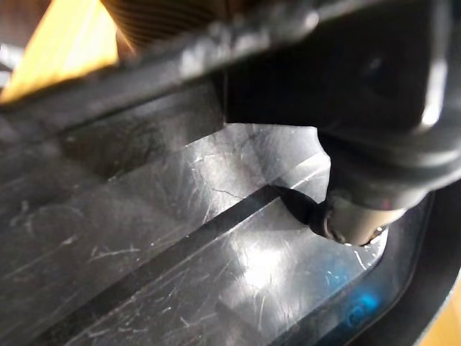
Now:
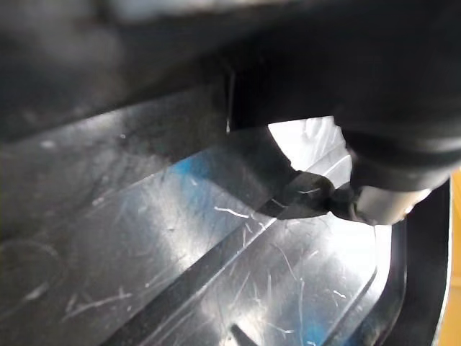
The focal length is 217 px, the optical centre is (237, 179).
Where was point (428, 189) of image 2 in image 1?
on the gripper
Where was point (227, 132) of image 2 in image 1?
on the gripper
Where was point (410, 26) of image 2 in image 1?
on the gripper
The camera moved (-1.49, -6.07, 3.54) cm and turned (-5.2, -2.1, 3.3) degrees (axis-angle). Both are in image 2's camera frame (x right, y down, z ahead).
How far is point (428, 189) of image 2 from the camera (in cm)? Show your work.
In image 1: it moves with the camera, so can't triangulate
Depth ≈ 5.5 cm
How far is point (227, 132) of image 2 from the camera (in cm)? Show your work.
In image 1: it moves with the camera, so can't triangulate
Depth ≈ 7.2 cm
